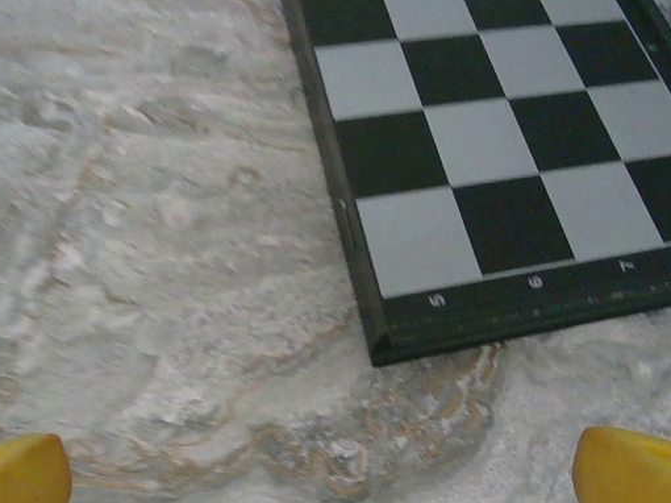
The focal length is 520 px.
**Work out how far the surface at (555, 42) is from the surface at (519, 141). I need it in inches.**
2.6in

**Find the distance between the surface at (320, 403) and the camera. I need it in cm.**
20.9cm

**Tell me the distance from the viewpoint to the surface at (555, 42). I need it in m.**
0.250m

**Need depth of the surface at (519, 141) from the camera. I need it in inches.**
8.8in

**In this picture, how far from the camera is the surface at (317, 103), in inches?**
9.4in

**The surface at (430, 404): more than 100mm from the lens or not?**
yes

